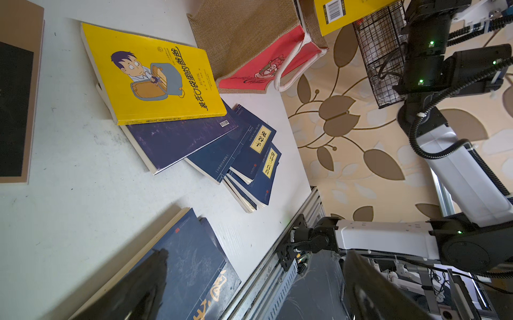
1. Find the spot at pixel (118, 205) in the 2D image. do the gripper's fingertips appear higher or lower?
lower
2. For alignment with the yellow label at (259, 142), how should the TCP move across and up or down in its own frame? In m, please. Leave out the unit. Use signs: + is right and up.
[0.009, -0.086]
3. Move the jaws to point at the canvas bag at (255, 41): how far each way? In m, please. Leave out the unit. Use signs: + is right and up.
[0.000, 0.125]
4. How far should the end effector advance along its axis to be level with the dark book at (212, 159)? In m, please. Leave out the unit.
0.262
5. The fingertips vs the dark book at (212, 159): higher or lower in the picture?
lower
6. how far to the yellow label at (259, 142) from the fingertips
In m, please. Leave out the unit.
0.380
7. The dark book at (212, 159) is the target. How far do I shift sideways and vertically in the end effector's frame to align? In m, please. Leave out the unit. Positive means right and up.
[-0.087, -0.076]
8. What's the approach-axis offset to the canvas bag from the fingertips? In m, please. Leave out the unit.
0.374
